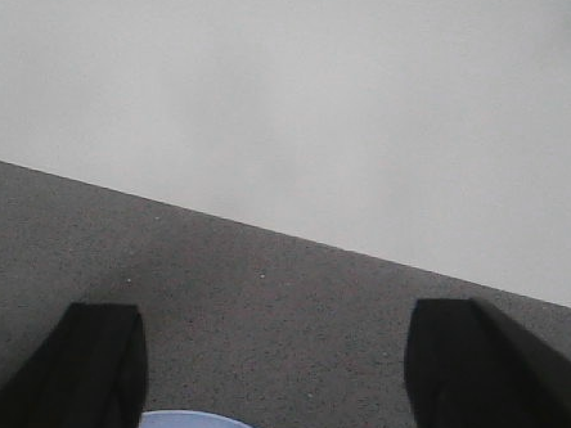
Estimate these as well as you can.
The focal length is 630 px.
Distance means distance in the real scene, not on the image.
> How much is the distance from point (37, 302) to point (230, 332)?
Measured point to point, point (37, 302) and point (230, 332) are 0.201 m apart.
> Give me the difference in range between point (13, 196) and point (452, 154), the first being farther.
From the viewpoint, point (13, 196) is farther than point (452, 154) by approximately 0.223 m.
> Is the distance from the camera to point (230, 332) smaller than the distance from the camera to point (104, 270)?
yes
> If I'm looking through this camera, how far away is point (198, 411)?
Point (198, 411) has a depth from the camera of 0.511 m.
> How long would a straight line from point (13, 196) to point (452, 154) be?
The distance from point (13, 196) to point (452, 154) is 0.565 m.
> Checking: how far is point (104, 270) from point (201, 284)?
Measured point to point, point (104, 270) and point (201, 284) are 0.110 m apart.
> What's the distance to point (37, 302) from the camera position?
Seen from the camera, point (37, 302) lies at a depth of 0.635 m.
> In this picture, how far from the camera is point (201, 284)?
The distance between the camera and point (201, 284) comes out to 0.659 m.
